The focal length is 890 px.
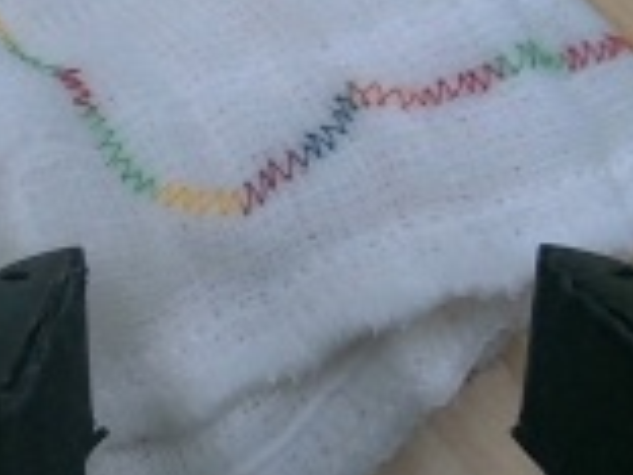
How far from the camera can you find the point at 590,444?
86 mm

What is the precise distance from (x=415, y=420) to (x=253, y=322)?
0.090 ft

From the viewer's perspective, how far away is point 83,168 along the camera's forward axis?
0.12 metres

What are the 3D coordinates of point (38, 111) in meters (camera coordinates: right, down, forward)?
(-0.037, -0.017, 0.115)

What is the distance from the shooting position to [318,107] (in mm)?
126

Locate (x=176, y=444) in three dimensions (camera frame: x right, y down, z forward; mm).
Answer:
(-18, 27, 113)

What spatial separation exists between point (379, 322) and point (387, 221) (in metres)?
0.01

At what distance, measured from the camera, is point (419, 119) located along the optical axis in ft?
0.42

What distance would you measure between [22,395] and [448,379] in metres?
0.07

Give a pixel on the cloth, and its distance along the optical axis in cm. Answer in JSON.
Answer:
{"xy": [188, 127], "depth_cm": 12.2}

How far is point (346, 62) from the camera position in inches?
5.12

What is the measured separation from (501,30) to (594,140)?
21 millimetres

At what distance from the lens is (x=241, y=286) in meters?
0.12

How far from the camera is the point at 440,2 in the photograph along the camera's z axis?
13.5cm

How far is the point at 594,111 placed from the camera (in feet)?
0.45
